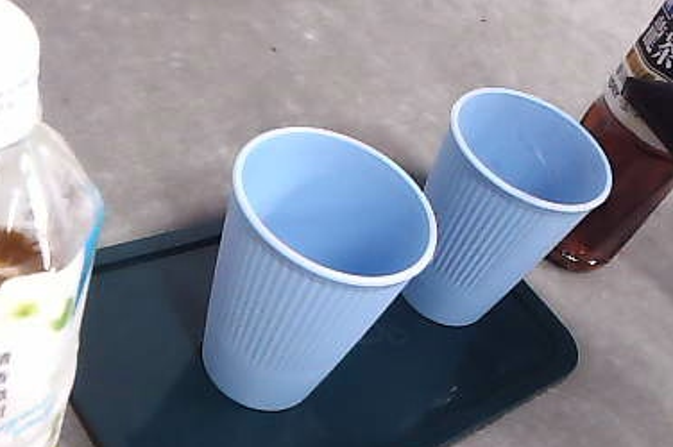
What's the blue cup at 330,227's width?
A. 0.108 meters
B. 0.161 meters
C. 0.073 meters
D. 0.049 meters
C
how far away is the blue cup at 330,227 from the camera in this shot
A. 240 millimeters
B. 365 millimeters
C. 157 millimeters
B
